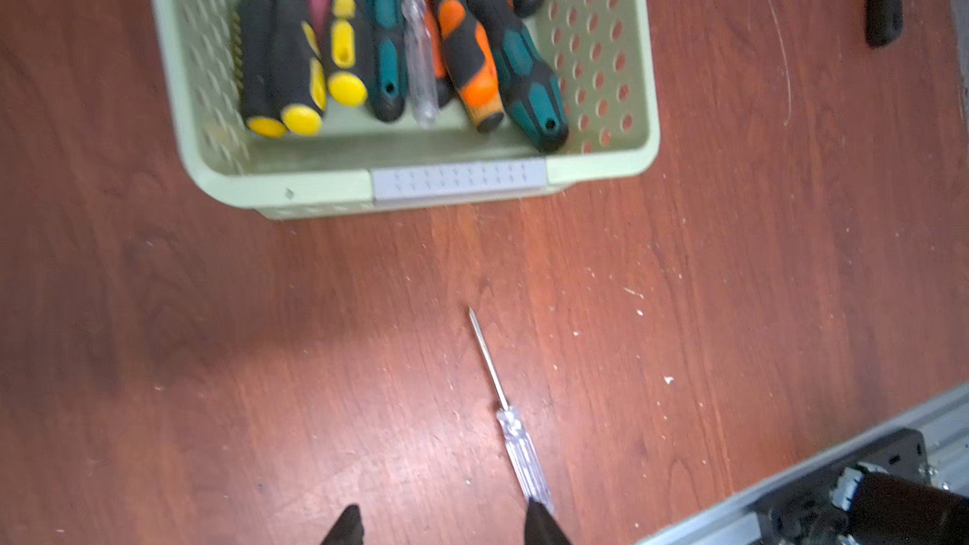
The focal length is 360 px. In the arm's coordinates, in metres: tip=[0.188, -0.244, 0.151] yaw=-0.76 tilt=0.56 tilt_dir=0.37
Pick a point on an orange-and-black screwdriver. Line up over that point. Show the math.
Orange-and-black screwdriver: pixel (463, 37)
Spot straight below the gripper: (391, 399)
Error right in the image ~ 0.035 m
Error up in the image ~ 0.195 m
Image right, in the arm's axes = (cos(yaw), sin(yaw)) = (cos(-0.76), sin(-0.76)) = (0.725, -0.689)
Image up, in the arm's axes = (-sin(yaw), cos(yaw)) = (0.689, 0.725)
Move = error right * image right + error up * image up = 0.035 * (0.725, -0.689) + 0.195 * (0.689, 0.725) = (0.160, 0.117) m
Target = tip + move = (0.188, -0.244) + (0.160, 0.117) = (0.348, -0.127) m
Length of the move = sqrt(0.160**2 + 0.117**2) = 0.198 m
Lined up already (within 0.02 m)? 0.198 >= 0.02, so no
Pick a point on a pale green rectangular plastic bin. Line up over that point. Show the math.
Pale green rectangular plastic bin: pixel (595, 48)
Spot straight below the gripper: (391, 399)
Error right in the image ~ 0.116 m
Error up in the image ~ 0.199 m
Image right, in the arm's axes = (cos(yaw), sin(yaw)) = (cos(-0.76), sin(-0.76)) = (0.725, -0.689)
Image up, in the arm's axes = (-sin(yaw), cos(yaw)) = (0.689, 0.725)
Move = error right * image right + error up * image up = 0.116 * (0.725, -0.689) + 0.199 * (0.689, 0.725) = (0.221, 0.064) m
Target = tip + move = (0.188, -0.244) + (0.221, 0.064) = (0.409, -0.180) m
Length of the move = sqrt(0.221**2 + 0.064**2) = 0.230 m
Lined up already (within 0.02 m)? 0.230 >= 0.02, so no
